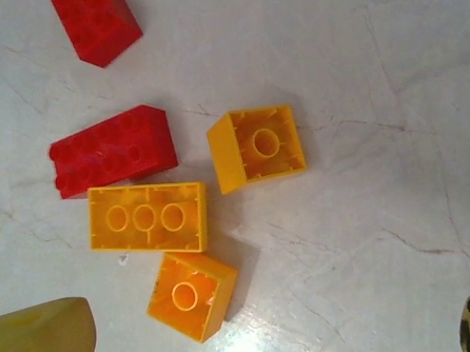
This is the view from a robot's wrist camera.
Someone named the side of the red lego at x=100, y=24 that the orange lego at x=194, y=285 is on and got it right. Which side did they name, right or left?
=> Right
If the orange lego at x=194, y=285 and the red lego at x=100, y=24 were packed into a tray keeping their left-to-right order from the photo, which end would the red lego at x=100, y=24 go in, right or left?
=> Left
